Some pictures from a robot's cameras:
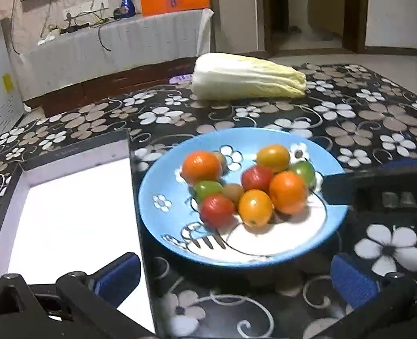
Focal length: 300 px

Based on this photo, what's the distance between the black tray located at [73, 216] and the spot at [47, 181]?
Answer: 106 millimetres.
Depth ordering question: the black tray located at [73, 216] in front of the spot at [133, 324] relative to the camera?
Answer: No.
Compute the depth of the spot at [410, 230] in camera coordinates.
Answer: 246 millimetres.
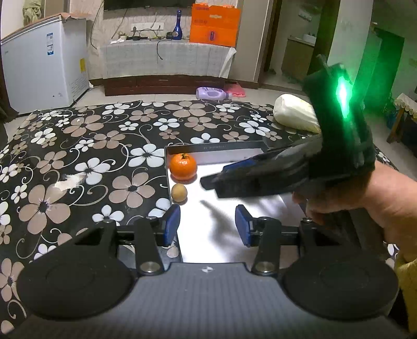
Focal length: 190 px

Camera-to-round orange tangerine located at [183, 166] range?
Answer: 283 millimetres.
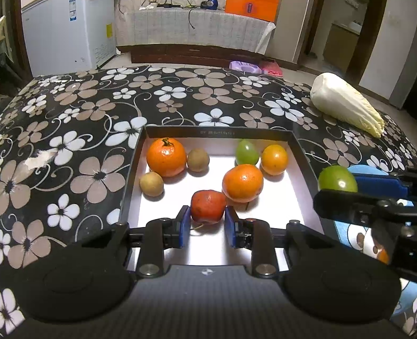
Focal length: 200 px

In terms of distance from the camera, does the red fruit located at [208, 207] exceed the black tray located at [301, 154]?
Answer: No.
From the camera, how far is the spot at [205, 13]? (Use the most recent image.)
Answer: 1190 millimetres.
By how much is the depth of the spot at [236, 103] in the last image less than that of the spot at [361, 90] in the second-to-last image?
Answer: 2137 millimetres.
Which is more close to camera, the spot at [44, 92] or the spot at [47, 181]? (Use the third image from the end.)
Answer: The spot at [47, 181].
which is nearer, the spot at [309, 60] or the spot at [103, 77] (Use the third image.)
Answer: The spot at [103, 77].
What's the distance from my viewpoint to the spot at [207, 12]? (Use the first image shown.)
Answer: 1631 millimetres.
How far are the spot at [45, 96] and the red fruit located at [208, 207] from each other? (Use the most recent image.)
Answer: 453 millimetres.
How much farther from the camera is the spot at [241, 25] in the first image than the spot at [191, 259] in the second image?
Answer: 1908 millimetres.
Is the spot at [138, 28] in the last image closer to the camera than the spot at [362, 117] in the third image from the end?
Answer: No.
